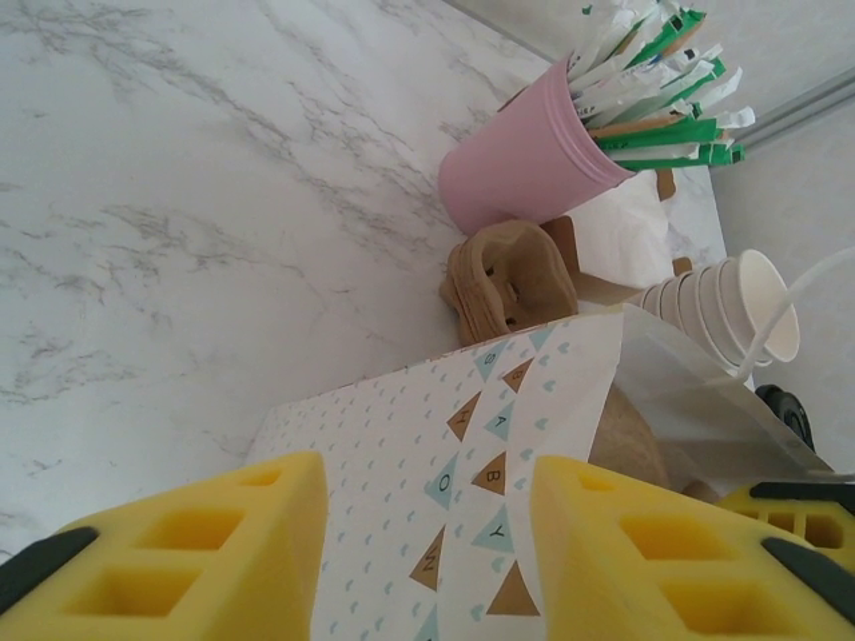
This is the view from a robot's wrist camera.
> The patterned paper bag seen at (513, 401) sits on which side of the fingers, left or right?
right
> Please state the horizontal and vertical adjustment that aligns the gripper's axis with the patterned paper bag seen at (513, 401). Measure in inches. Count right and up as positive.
1.0, -1.1
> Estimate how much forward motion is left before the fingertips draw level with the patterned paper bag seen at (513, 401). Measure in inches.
2.3
